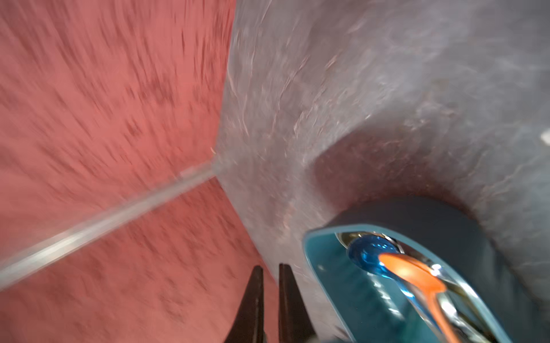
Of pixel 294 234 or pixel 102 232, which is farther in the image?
pixel 102 232

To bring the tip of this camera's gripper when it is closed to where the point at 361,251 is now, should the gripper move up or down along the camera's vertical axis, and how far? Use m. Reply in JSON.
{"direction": "down", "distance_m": 0.020}

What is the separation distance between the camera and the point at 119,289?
0.550 meters

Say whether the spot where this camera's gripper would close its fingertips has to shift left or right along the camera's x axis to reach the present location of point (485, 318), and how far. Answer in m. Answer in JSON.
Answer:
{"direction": "right", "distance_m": 0.109}

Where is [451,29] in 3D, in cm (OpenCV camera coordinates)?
(10.6, -7.6, 11.4)

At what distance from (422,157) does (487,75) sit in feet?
0.195

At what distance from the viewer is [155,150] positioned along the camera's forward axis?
0.455m

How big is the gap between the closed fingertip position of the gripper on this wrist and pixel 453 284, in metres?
0.132

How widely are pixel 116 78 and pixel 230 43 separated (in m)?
0.161

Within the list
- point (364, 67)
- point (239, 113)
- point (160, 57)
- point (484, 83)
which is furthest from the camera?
point (239, 113)

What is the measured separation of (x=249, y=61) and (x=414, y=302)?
32.2cm

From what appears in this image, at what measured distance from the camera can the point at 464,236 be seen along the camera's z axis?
0.402ft

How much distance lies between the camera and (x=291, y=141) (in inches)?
10.86

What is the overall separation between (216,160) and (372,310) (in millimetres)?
513

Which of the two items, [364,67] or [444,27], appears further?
[364,67]

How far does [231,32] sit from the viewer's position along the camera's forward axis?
0.279 metres

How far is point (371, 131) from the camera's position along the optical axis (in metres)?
0.177

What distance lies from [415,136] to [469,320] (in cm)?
13.2

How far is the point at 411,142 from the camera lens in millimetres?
155

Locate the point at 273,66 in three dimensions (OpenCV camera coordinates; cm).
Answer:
(0.2, -12.0, 24.3)

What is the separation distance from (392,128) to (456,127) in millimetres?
40

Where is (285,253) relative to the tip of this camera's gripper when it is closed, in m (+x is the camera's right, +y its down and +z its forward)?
(0.033, 0.145, 0.377)

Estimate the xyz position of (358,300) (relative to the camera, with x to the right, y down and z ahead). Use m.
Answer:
(0.107, 0.154, 0.239)

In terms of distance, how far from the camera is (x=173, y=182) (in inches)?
26.29

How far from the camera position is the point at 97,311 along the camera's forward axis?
1.700 ft

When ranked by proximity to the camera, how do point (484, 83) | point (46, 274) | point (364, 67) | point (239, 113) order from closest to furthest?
point (484, 83) → point (364, 67) → point (239, 113) → point (46, 274)

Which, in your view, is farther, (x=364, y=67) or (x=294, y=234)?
(x=294, y=234)
